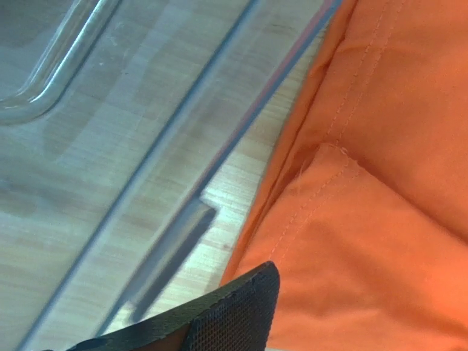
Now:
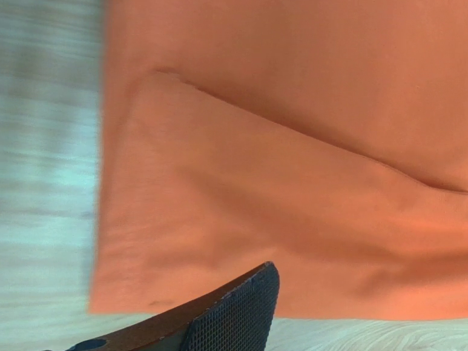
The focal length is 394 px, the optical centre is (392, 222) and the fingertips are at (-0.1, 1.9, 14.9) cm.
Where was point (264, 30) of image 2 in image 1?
[425, 122]
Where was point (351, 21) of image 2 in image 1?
out of view
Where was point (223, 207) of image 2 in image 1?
[344, 265]
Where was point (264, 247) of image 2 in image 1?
[369, 308]
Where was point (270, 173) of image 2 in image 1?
[392, 242]
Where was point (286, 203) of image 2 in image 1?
[397, 272]
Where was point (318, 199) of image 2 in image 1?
[424, 272]
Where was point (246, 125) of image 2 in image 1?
[384, 198]
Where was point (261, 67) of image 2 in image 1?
[412, 152]
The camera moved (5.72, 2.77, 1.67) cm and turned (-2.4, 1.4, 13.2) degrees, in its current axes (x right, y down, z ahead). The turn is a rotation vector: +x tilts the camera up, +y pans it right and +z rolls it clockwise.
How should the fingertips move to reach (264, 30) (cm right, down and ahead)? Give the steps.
Match in image 1: (425, 122)
Lens distortion: small
Corrected for the turn = (425, 122) rotated by (2.4, -1.4, -13.2) degrees = (390, 101)
Disparity in x = 390 − 264 = 126 px
Pixels from centre = 390 − 392 = -2 px
Depth = (focal length × move right − pixels from centre × move ahead) / disparity = (394 × 5.72 − (-2) × 1.67) / 126 = (2253.68 − (-3.34)) / 126 = 2257.02 / 126 = 17.9 cm
Right of the camera = (x − centre x) × depth / focal length = (264 − 392) × 17.9 / 394 = -5.8 cm
Down from the camera = (y − centre y) × depth / focal length = (30 − 222) × 17.9 / 394 = -8.7 cm
From the fingertips = (right, down, depth) − fingertips = (-5.8, -8.7, 17.9) − (-0.1, 1.9, 14.9) = (-5.7, -10.6, 3.0) cm
Would closing now pinch that exact spot? no
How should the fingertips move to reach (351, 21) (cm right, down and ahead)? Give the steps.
Match in image 1: out of view, so can't triangulate
Estimated depth ≈ 18.7 cm
Right of the camera = (x − centre x) × depth / focal length = (351 − 392) × 18.7 / 394 = -1.9 cm
Down from the camera = (y − centre y) × depth / focal length = (21 − 222) × 18.7 / 394 = -9.5 cm
From the fingertips = (right, down, depth) − fingertips = (-1.9, -9.5, 18.7) − (-0.1, 1.9, 14.9) = (-1.8, -11.4, 3.8) cm
Would closing now pinch that exact spot? no
